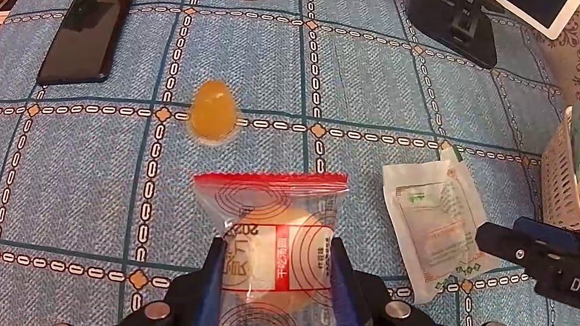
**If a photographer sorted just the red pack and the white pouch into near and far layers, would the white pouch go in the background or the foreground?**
the background

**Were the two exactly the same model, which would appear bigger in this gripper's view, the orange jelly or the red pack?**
the red pack

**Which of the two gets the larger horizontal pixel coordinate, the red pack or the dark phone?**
the red pack

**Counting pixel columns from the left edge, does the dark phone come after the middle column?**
no

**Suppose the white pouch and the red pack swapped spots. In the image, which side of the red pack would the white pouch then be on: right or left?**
left

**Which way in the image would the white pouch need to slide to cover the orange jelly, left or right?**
left

